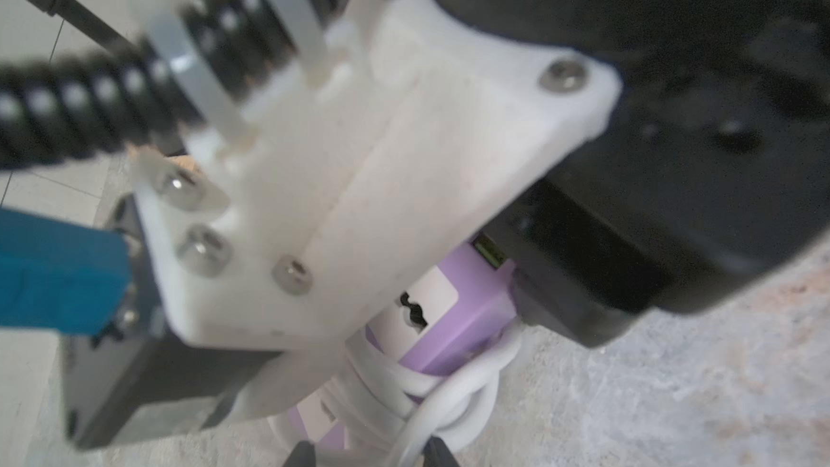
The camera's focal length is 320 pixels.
the power strip at pixel [466, 316] left/right from fingers - right: 2.9 cm
the power strip at pixel [466, 316] offset from the jaw tips along pointing direction - 1.8 cm
Gripper-view vertical move to the power strip at pixel [466, 316] - up
